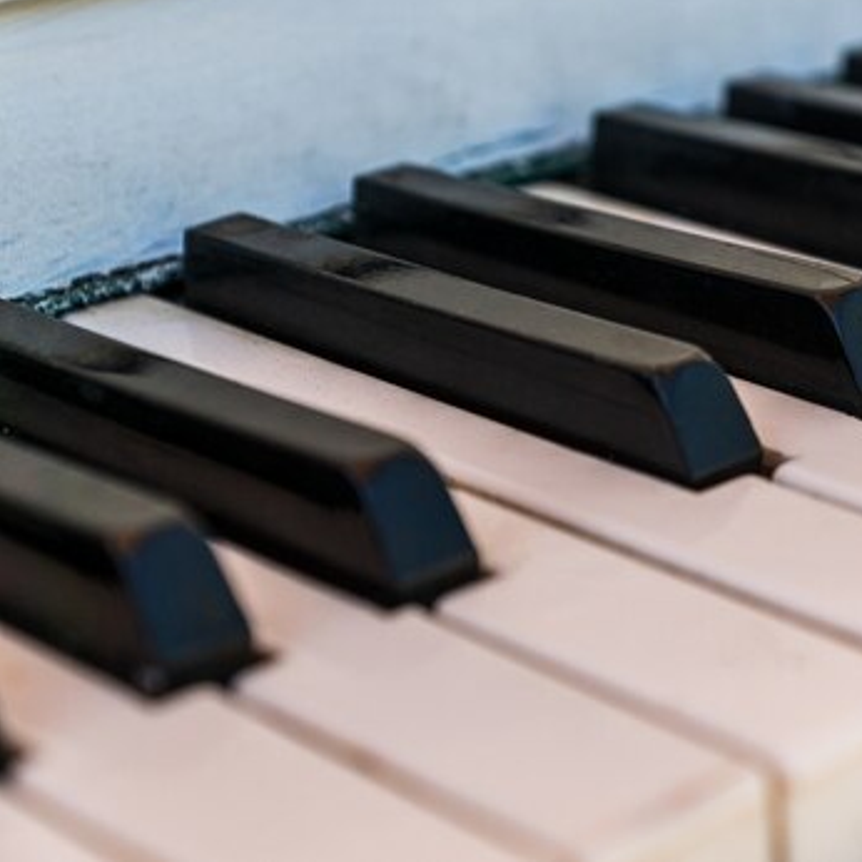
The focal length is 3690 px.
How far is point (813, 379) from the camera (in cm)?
46.8
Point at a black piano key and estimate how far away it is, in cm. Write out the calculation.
Pixel: (479, 347)
Edges: (185, 247), (758, 442)
Size in pixels = √((758 - 185)² + (442 - 247)²) = 605 px
Physical size ≈ 7.6 cm
Depth = focal length × physical size / size in pixels = 3690 × 7.6 / 605 = 46.4 cm
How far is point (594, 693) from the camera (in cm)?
39.1
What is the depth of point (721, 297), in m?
0.481
